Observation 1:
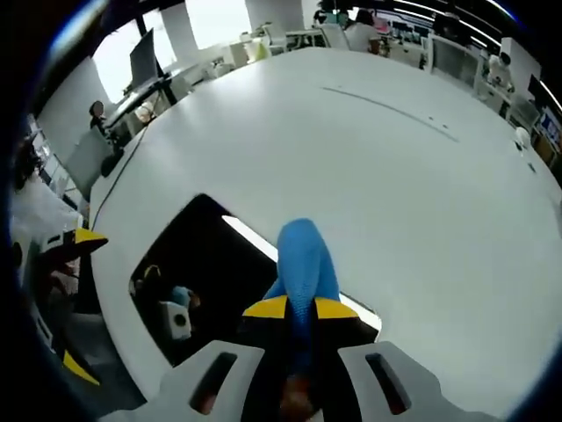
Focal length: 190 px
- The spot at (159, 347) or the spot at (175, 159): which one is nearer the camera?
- The spot at (159, 347).
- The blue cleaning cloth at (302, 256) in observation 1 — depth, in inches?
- 4.8 inches.
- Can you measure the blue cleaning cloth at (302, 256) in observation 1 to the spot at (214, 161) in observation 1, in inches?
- 7.3 inches.
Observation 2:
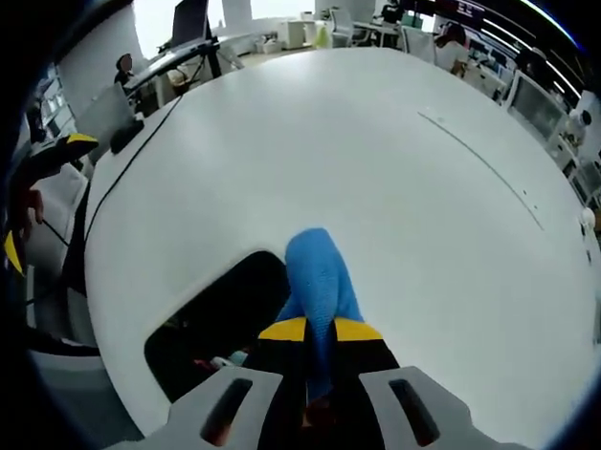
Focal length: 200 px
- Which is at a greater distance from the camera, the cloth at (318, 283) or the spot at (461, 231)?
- The spot at (461, 231).
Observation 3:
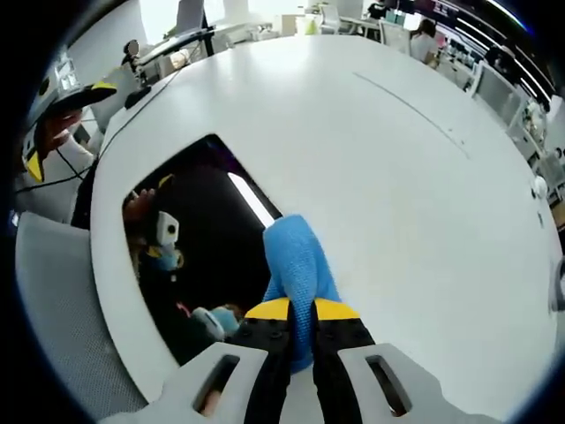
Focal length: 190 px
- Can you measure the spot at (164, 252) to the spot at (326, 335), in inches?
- 6.0 inches.
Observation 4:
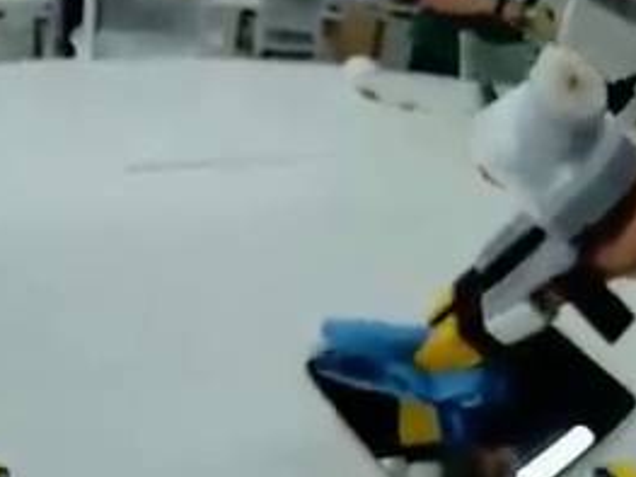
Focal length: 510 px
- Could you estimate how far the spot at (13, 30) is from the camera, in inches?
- 87.3 inches.
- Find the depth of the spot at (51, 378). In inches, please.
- 10.3 inches.
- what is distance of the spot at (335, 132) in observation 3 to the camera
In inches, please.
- 8.0 inches.
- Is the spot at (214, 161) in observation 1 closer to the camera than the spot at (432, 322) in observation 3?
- No.
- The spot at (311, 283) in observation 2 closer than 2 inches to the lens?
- No.
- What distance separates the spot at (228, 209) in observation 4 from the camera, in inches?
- 19.2 inches.
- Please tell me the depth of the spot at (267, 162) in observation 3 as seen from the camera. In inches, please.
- 7.2 inches.
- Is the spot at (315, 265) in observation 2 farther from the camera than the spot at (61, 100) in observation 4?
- No.
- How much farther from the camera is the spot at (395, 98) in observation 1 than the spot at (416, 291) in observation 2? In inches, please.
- 6.0 inches.
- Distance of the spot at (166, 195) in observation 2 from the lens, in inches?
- 7.8 inches.
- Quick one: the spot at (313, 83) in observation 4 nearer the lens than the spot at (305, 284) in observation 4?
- No.
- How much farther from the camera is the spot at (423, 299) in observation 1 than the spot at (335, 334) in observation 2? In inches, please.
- 1.1 inches.
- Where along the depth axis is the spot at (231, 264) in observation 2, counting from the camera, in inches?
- 6.0 inches.
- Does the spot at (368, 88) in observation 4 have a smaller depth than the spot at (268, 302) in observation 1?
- No.
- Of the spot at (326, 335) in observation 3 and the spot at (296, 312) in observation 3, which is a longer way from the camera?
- The spot at (296, 312) in observation 3.
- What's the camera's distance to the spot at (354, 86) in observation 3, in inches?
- 10.5 inches.
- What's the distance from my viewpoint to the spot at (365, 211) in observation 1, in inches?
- 6.4 inches.
